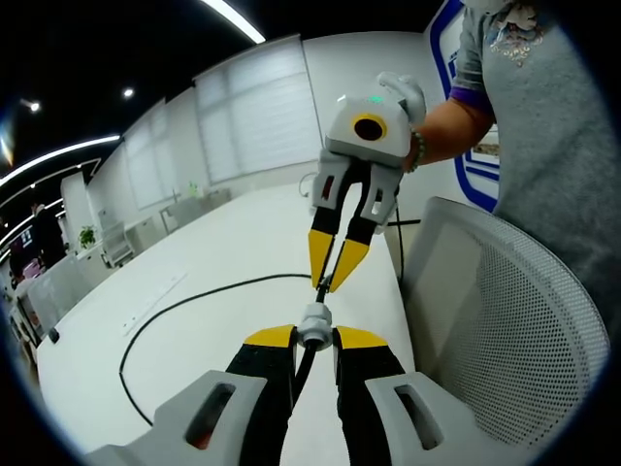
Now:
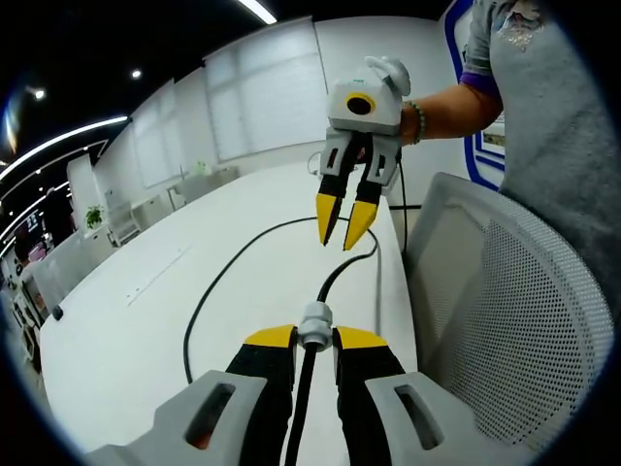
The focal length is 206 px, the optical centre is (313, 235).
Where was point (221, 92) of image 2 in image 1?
[212, 113]
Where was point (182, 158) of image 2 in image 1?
[175, 180]
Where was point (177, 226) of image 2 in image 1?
[171, 251]
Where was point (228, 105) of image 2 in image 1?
[219, 126]
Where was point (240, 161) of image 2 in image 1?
[231, 183]
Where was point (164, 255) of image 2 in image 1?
[160, 282]
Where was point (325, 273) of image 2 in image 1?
hidden
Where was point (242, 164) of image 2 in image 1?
[233, 186]
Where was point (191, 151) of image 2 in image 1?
[183, 173]
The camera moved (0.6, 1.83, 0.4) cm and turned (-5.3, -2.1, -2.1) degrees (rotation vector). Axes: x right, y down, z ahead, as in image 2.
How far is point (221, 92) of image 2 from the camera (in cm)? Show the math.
Same point in image 1: (212, 113)
Lens distortion: too large to triangulate
Estimated depth: about 205.2 cm
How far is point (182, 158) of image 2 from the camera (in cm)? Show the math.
Same point in image 1: (175, 180)
Lens distortion: too large to triangulate
Estimated depth: about 266.5 cm
